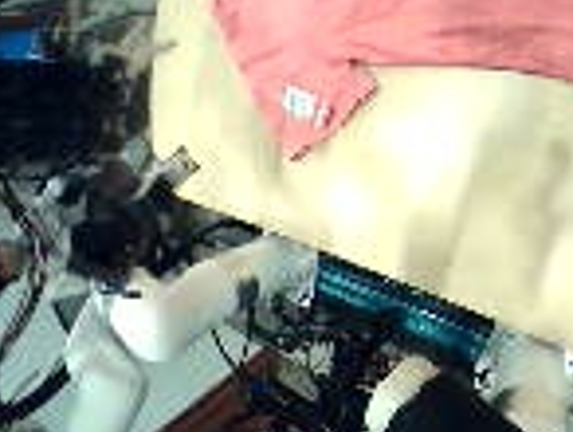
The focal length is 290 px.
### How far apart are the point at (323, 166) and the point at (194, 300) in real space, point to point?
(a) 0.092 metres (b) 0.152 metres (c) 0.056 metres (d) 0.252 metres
d

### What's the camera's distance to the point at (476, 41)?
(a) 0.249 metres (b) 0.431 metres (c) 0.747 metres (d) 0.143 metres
a

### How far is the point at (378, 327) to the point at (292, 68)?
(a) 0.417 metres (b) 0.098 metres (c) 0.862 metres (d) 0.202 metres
a

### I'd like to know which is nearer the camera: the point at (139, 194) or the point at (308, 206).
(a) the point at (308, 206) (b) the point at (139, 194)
b

